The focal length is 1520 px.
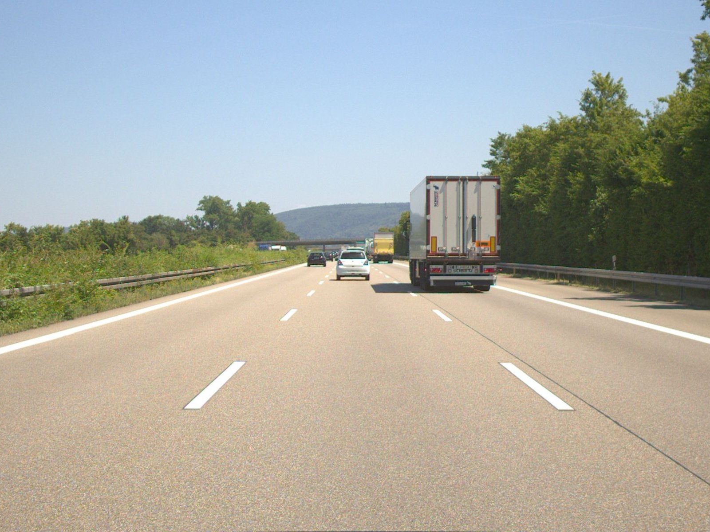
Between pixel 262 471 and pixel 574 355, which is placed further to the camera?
pixel 574 355

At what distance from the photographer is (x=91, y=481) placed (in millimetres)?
9890

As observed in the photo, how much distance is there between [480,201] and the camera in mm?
51871

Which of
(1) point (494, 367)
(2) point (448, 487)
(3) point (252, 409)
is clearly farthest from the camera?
(1) point (494, 367)

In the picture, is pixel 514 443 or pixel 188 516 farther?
pixel 514 443

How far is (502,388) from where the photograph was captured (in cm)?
1660

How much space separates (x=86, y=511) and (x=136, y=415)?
5.01 m

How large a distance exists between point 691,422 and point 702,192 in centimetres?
4211

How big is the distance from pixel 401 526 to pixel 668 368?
1147cm

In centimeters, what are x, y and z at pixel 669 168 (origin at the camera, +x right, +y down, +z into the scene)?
(1210, -374, 5845)

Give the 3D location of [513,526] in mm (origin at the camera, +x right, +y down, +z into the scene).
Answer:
(872, 1422, 8357)

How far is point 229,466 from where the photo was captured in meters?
10.6

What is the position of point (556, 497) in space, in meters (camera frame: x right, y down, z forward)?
(1.24, 1.41, 9.33)

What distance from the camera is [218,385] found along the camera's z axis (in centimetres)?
1669

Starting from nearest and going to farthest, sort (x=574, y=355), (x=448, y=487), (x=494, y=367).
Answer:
1. (x=448, y=487)
2. (x=494, y=367)
3. (x=574, y=355)

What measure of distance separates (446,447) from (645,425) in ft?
7.67

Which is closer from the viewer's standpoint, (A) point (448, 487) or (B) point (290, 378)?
(A) point (448, 487)

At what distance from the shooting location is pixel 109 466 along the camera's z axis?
34.5 feet

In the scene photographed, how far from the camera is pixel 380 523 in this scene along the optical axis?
8.41 metres

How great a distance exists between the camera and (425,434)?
1250cm

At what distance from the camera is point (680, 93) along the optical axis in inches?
2443

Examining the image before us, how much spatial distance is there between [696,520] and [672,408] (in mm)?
6045

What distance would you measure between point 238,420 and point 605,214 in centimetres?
6541
